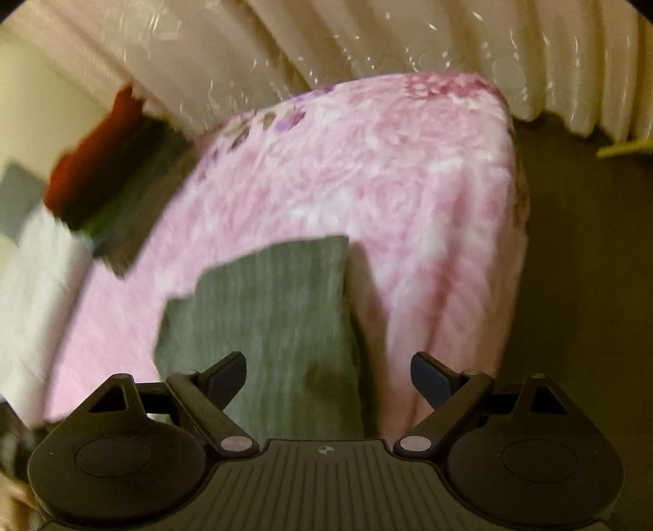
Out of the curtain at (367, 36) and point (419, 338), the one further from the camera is the curtain at (367, 36).
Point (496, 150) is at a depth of 23.0 cm.
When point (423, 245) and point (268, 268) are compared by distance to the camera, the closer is point (423, 245).
